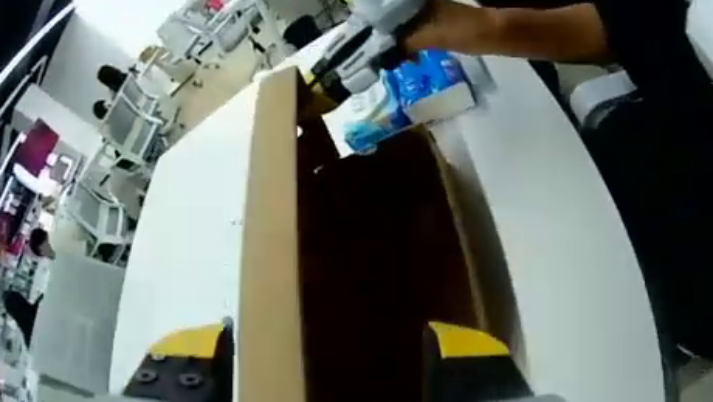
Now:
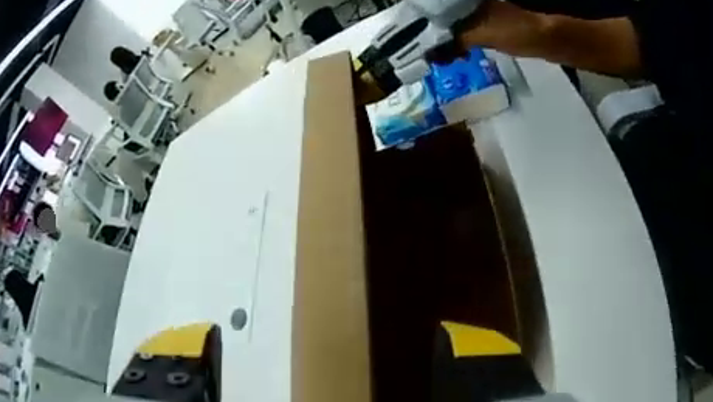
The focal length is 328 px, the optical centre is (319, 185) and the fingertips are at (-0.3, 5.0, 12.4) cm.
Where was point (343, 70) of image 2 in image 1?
[289, 85]
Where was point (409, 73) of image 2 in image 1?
[357, 82]
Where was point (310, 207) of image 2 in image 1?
[253, 215]
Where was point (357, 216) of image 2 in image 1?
[291, 221]
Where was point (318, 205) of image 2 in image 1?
[259, 213]
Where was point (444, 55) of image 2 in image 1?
[392, 60]
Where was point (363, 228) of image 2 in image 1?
[295, 232]
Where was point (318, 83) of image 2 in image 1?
[266, 98]
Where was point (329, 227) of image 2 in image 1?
[267, 233]
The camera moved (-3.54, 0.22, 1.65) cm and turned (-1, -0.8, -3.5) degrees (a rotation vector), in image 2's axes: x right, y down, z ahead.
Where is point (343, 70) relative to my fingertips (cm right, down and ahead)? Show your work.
Match in image 1: (289, 85)
Lens distortion: small
Corrected for the turn = (289, 85) rotated by (1, 0.8, 3.5) degrees = (300, 77)
Parallax in x = 300 - 343 = -43 px
Pixels from centre = 300 - 319 = -19 px
Depth = (focal length · move right - pixels from centre · move ahead) / parallax = (328 · (-3.54) - (-19) · 1.65) / (-43) = (-1161.12 - (-31.35)) / (-43) = -1129.77 / (-43) = 26.3 cm
Right of the camera ≈ 2.0 cm
Down from the camera ≈ -9.6 cm
Offset = (right, down, depth) - fingertips = (2.0, -9.6, 26.3) - (-0.3, 5.0, 12.4) = (2.3, -14.6, 13.9) cm
Would the fingertips close on that exact spot? no
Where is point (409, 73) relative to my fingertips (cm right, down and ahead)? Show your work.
Match in image 1: (357, 82)
Lens distortion: too large to triangulate
Depth ≈ 27.6 cm
Right of the camera ≈ 8.2 cm
Down from the camera ≈ -10.1 cm
Offset = (right, down, depth) - fingertips = (8.2, -10.1, 27.6) - (-0.3, 5.0, 12.4) = (8.5, -15.1, 15.2) cm
Would the fingertips close on that exact spot? no
